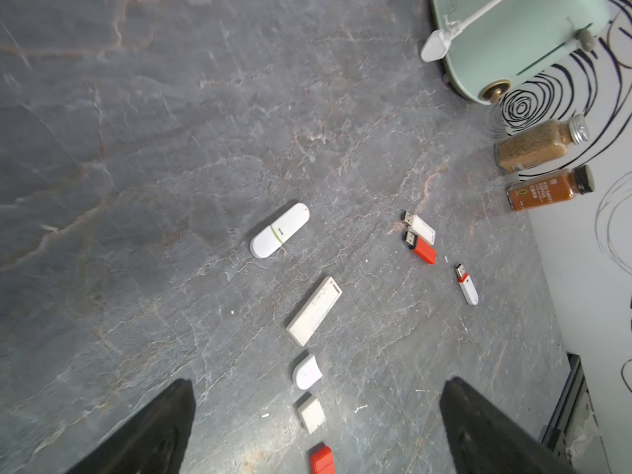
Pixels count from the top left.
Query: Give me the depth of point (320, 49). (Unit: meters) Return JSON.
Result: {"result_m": 0.274}
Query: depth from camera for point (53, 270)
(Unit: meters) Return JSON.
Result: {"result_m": 0.137}
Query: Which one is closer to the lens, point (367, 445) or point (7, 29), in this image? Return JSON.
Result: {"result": "point (7, 29)"}
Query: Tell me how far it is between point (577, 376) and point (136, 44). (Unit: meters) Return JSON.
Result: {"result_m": 0.849}
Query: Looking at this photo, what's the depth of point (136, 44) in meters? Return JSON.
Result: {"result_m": 0.176}
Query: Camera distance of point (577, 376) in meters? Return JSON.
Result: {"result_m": 0.544}
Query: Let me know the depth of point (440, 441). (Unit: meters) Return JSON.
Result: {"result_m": 0.284}
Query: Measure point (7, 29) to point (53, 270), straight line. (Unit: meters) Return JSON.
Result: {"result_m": 0.123}
